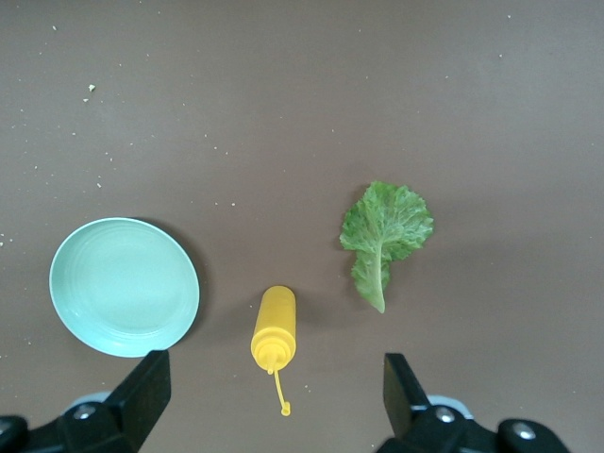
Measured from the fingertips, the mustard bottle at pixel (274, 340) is 21cm away.
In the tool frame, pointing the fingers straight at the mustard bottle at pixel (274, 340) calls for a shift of 2cm to the left and 8cm down.
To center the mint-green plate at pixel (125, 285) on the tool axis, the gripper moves 24cm to the left and 6cm down.
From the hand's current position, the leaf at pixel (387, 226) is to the right.
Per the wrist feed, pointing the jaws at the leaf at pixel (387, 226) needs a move up.
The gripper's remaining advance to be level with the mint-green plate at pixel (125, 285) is 34cm.
